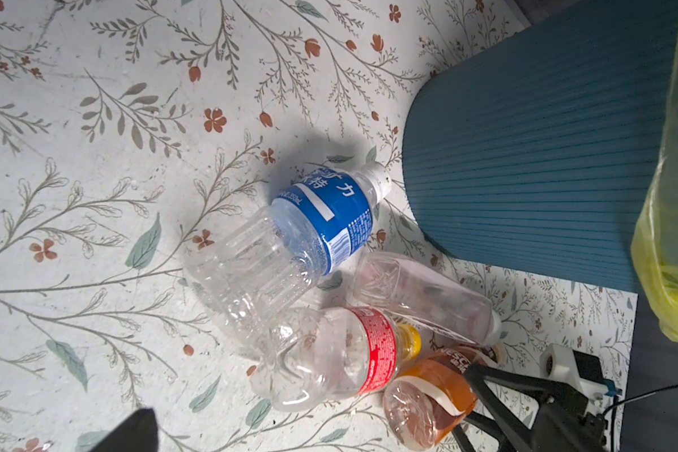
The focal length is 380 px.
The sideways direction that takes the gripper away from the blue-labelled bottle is right.
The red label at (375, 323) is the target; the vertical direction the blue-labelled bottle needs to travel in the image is down.
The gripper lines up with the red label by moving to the right.
